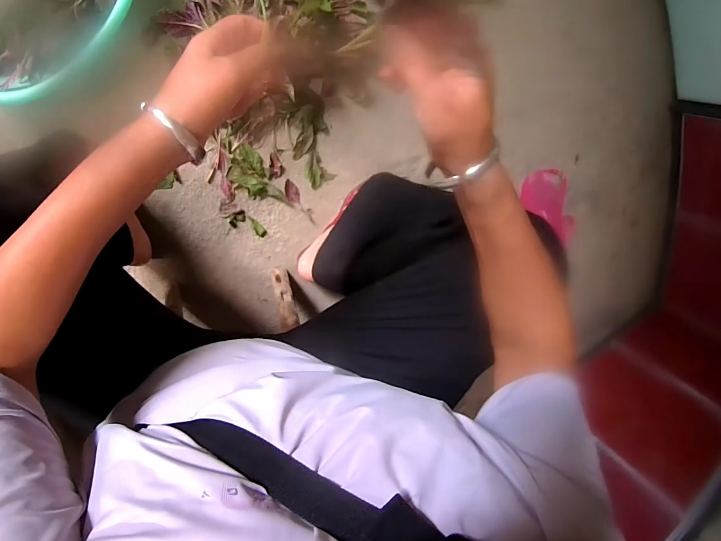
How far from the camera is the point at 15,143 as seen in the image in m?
0.453

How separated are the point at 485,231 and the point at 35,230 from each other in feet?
1.008

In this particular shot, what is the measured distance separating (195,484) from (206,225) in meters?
0.534

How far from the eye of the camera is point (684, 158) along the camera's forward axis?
110.3cm

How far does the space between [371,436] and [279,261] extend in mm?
524

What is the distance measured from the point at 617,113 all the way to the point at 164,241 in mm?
1221

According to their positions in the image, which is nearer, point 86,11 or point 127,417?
point 127,417

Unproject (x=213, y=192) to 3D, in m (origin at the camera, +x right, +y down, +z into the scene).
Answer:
(-0.241, -0.126, 0.609)

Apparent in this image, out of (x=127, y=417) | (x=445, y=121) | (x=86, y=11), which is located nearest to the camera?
(x=445, y=121)

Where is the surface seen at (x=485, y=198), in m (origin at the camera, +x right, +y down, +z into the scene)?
(0.087, -0.049, 0.262)

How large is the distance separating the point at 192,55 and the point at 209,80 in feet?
0.098

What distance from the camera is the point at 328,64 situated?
592mm

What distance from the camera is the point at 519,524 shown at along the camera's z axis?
17.0 cm

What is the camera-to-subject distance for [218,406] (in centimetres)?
24.0

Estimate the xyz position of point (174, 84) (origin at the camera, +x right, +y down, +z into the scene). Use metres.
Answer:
(-0.114, -0.113, 0.202)

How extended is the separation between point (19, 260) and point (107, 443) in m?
0.121

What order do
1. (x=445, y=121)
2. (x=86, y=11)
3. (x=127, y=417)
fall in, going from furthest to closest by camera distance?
1. (x=86, y=11)
2. (x=127, y=417)
3. (x=445, y=121)

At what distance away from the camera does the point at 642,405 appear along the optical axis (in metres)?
0.882

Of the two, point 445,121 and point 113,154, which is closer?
point 113,154

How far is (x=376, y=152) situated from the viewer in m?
0.707

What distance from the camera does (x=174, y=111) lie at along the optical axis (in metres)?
0.204

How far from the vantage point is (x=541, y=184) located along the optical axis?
0.851 meters
